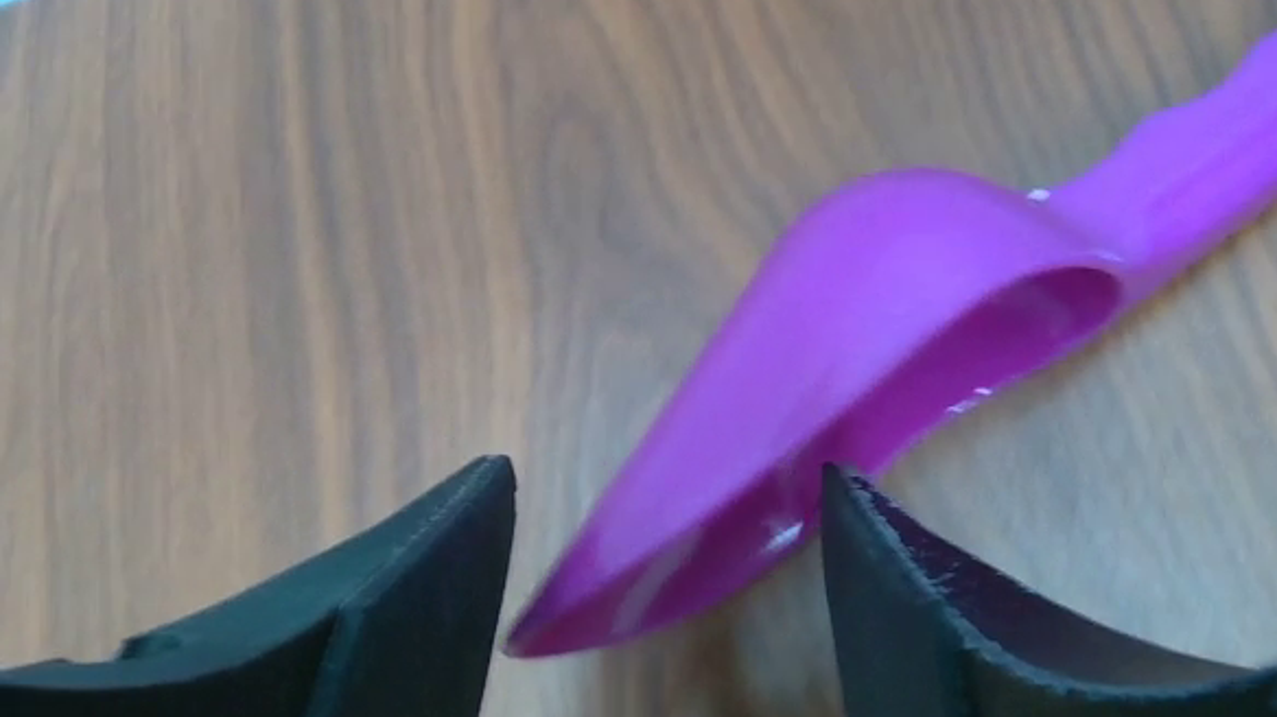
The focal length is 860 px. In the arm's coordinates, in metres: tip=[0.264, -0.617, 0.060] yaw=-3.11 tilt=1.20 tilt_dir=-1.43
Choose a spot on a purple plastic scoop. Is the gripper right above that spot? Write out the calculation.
Purple plastic scoop: pixel (921, 289)
Going straight down, the gripper lands at: (666, 482)
Offset right in the picture ≈ 0.046 m
Offset up in the picture ≈ 0.025 m
Picture right, in the arm's axes = (cos(yaw), sin(yaw)) = (cos(-3.11), sin(-3.11)) = (-1.000, -0.032)
Picture up, in the arm's axes = (-sin(yaw), cos(yaw)) = (0.032, -1.000)
Move = offset right × picture right + offset up × picture up = 0.046 × (-1.000, -0.032) + 0.025 × (0.032, -1.000) = (-0.045, -0.026) m
Target = tip + move = (0.264, -0.617) + (-0.045, -0.026) = (0.219, -0.643) m
Length of the move = √((-0.045)² + (-0.026)²) = 0.052 m
Lined up (within 0.02 m)? 0.052 ≥ 0.02, so no
